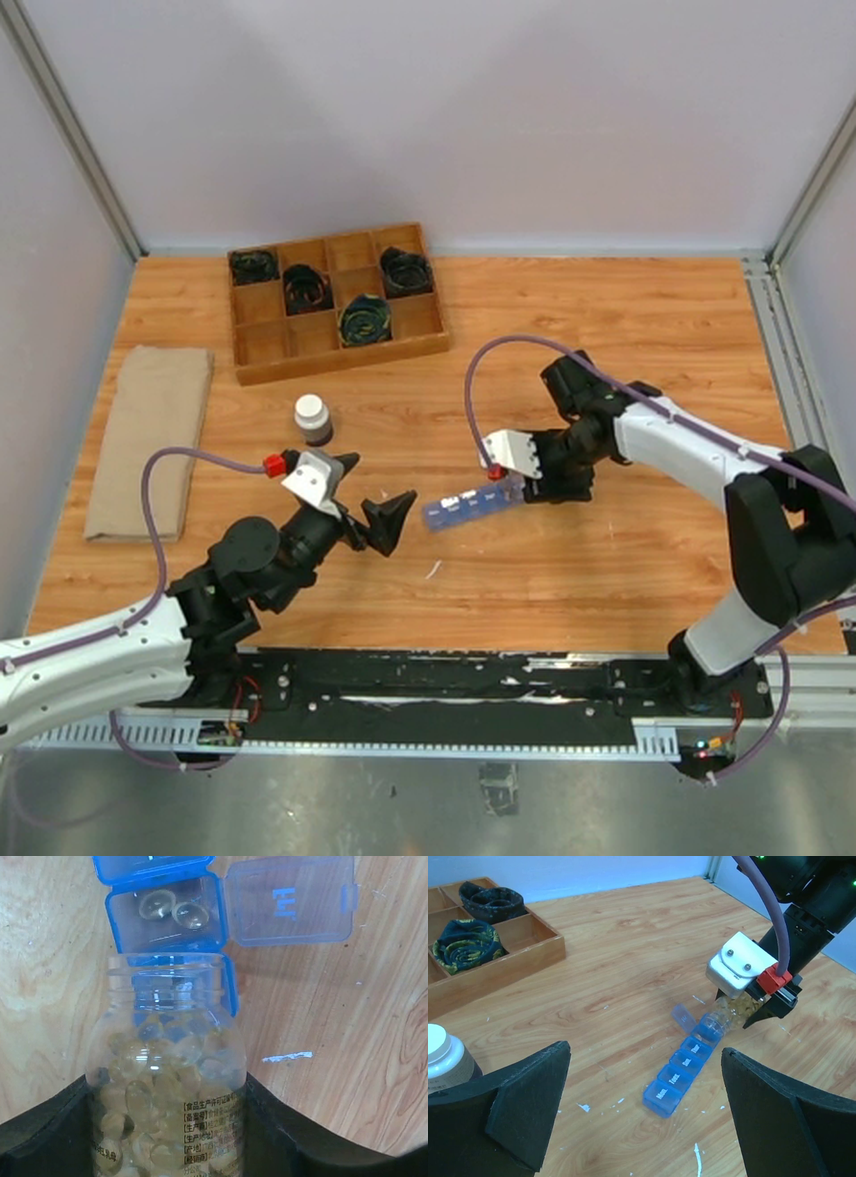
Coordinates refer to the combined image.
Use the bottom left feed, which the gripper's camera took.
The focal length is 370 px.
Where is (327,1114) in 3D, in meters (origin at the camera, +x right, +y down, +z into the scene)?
(0.064, 0.055, 0.212)

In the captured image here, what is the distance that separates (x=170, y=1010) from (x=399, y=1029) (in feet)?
0.455

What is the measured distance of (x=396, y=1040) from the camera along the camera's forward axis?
19.9cm

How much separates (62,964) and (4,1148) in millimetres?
92

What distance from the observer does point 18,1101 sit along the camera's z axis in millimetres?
167

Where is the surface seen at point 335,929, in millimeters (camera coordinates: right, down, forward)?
(38, -28, 123)

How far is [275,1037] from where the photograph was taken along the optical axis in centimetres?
18.3

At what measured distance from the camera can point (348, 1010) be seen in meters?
0.185

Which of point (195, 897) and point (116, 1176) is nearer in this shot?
point (116, 1176)

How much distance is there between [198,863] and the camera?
0.120 meters

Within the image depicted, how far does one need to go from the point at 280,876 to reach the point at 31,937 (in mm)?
93

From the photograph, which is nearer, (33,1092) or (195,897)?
(195,897)

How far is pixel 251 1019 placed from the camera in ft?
0.575

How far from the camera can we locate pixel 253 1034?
17.9 centimetres

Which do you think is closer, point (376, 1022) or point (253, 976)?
point (253, 976)

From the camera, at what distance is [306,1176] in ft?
0.203

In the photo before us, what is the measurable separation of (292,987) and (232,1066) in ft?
0.243

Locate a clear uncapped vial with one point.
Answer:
(165, 1129)
